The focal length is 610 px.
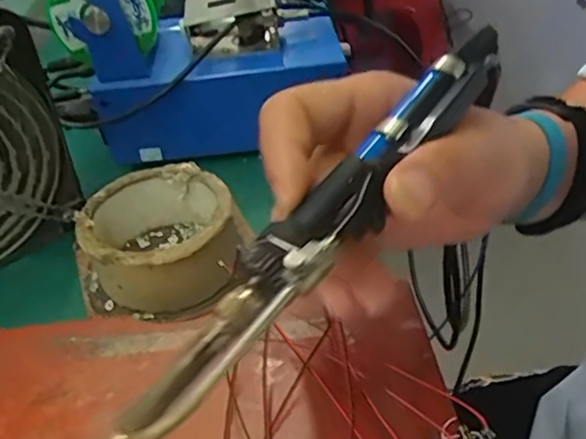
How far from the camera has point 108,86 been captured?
42.4 cm

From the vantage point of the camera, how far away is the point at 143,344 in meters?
0.282

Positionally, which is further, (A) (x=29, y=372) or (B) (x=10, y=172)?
(B) (x=10, y=172)

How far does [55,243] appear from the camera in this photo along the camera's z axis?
410 mm

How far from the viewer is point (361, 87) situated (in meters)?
0.228

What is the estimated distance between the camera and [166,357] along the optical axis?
0.900 ft

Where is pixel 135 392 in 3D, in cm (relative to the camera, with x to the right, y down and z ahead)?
(-6.9, 7.6, 26.2)

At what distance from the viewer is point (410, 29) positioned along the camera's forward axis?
1568 mm

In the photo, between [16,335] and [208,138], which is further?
[208,138]

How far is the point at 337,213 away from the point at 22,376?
172mm

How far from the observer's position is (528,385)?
1.381 feet

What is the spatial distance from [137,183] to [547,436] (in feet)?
0.974

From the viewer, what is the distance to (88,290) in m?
0.363

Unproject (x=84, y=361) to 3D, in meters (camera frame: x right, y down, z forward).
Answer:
(-0.096, 0.065, 0.276)

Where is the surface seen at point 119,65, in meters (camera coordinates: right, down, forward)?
(-0.116, -0.103, 0.412)

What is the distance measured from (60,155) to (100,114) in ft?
0.220

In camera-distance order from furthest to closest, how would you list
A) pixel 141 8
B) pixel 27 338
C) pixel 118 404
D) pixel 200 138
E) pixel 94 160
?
pixel 200 138 → pixel 94 160 → pixel 141 8 → pixel 27 338 → pixel 118 404

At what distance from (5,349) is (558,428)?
0.315 m

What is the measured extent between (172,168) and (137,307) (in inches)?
3.54

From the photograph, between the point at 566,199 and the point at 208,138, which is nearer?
the point at 566,199

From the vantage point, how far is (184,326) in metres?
0.289

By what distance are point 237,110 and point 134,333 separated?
0.279 metres

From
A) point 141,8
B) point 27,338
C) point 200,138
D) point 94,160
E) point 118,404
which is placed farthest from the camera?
point 200,138
